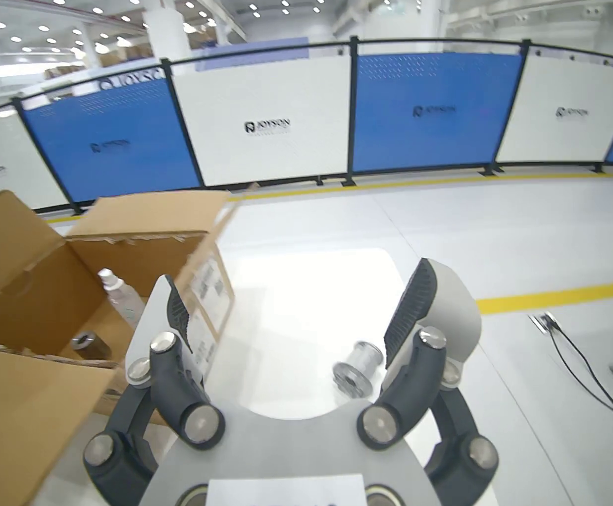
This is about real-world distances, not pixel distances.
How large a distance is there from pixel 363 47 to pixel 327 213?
4.649ft

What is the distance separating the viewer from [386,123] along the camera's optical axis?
2.199 metres

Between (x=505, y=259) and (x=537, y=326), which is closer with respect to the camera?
(x=537, y=326)

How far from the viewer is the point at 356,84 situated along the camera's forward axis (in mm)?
2006

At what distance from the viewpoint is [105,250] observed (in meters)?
0.418

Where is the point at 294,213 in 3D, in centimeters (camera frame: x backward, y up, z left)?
(-201.3, 29.7, 11.8)

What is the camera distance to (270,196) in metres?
2.355

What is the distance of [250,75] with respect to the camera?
1905mm

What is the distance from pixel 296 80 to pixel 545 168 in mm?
2816

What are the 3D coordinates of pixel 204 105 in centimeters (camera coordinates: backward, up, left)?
(-199.3, 124.6, 88.6)

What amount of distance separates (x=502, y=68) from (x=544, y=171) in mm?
1234

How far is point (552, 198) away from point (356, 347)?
264.3cm

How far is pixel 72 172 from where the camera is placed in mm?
2123

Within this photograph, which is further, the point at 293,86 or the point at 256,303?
the point at 293,86

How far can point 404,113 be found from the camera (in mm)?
2153

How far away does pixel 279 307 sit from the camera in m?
0.457

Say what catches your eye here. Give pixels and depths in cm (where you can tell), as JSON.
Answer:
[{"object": "spool", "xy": [359, 366], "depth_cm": 31.3}, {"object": "bottle", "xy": [119, 294], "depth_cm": 35.7}, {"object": "box", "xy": [37, 380]}]

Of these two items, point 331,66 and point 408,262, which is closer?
point 408,262
